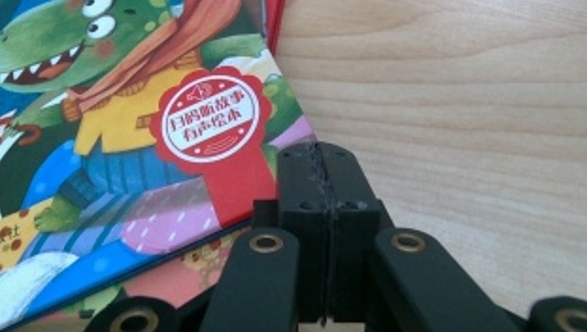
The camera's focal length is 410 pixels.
The distance from the camera to the spot at pixel (467,23) is 0.162 meters.
The distance separating the spot at pixel (110,66) and the spot at pixel (567,202) is roughly 0.149 meters.
The scene depth at the spot at pixel (110,66) is 0.131 meters.
The segment joining the spot at pixel (467,23) and the spot at pixel (204,59) has a length of 0.103 meters.
Measured from the camera, the closer of the spot at pixel (367,55) and the spot at pixel (486,187) is the spot at pixel (486,187).
